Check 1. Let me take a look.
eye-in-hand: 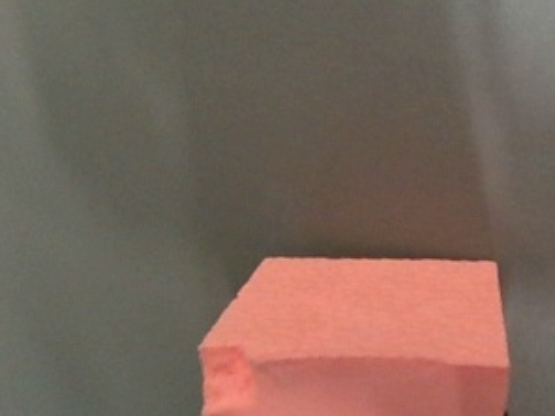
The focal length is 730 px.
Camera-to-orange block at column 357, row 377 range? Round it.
5 in.
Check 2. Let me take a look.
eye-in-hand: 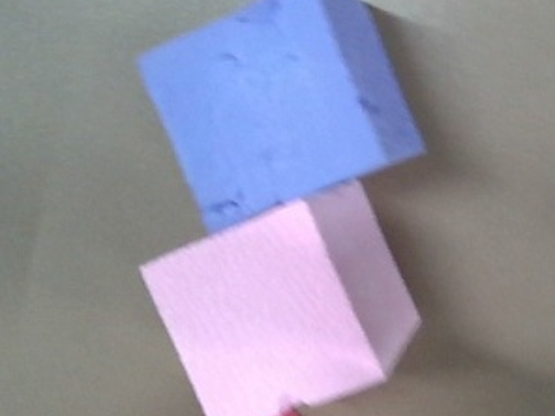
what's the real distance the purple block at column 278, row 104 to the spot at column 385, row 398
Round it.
5 in.
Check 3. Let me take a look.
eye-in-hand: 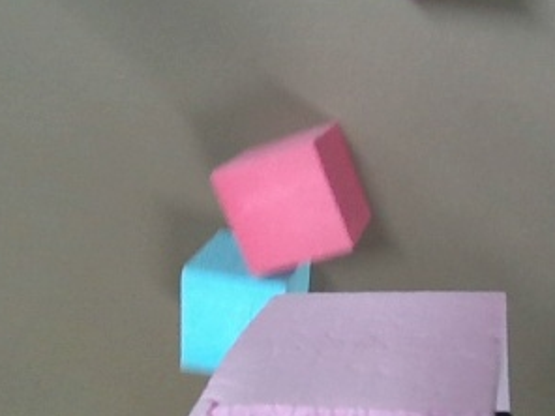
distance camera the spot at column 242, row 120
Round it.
17 in.
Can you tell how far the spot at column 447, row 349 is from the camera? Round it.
6 in.
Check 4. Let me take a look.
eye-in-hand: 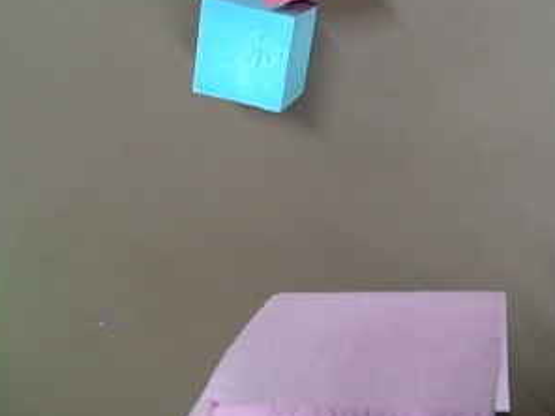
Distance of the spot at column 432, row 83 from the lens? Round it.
19 in.
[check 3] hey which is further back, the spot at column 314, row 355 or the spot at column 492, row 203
The spot at column 492, row 203.
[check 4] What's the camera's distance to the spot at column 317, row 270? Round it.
22 in.
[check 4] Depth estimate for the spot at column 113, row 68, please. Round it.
22 in.
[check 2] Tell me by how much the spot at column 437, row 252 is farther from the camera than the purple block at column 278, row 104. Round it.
2 in.
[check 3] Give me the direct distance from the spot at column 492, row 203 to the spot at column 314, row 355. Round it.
11 in.
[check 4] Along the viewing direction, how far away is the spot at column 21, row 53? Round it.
22 in.
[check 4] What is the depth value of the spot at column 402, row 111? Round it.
20 in.
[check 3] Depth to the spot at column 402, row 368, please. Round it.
6 in.
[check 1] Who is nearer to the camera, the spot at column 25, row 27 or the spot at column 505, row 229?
The spot at column 505, row 229.
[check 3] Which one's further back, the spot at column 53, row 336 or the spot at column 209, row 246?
The spot at column 53, row 336.
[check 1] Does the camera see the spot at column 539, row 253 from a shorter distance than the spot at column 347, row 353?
No.
